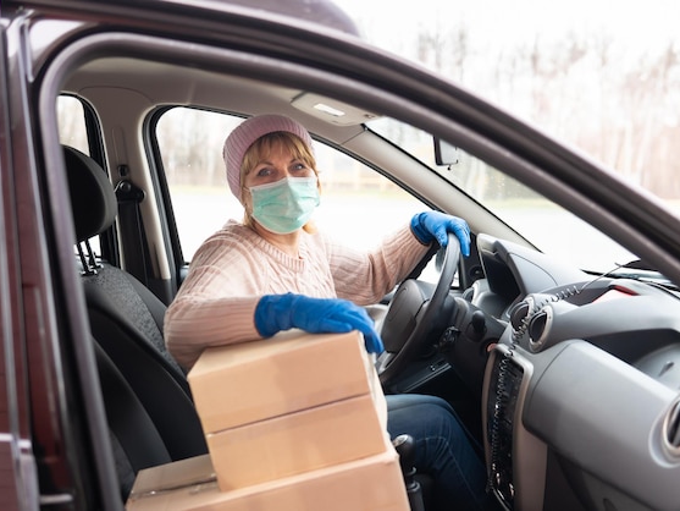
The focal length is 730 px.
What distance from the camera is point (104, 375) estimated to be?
5.53ft

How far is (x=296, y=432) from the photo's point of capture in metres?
1.23

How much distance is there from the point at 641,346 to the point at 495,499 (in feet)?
2.07

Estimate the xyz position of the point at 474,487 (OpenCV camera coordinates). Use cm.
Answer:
(37, 64, 201)

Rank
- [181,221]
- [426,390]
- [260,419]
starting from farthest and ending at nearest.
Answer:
[181,221], [426,390], [260,419]

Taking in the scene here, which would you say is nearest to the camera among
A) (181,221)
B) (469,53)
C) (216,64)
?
(216,64)

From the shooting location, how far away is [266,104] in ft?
9.18

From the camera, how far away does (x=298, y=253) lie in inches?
79.5

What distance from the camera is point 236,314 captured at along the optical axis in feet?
4.65

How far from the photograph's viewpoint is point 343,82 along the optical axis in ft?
3.28

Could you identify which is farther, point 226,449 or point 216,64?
point 226,449

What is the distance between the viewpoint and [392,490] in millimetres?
1257

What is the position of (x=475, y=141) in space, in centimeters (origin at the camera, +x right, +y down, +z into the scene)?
(19, -16, 102)

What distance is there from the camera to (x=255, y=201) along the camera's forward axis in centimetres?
188

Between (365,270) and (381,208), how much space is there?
0.89m

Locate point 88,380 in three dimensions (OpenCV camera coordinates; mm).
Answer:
(-321, 160, 939)

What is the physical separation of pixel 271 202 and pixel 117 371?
55 cm

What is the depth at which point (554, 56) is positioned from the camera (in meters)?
8.72

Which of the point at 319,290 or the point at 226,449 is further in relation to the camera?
the point at 319,290

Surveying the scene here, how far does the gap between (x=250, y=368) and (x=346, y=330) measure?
179mm

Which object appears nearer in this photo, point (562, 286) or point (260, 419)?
point (260, 419)

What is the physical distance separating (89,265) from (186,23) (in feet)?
4.90

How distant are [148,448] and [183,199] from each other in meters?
1.82
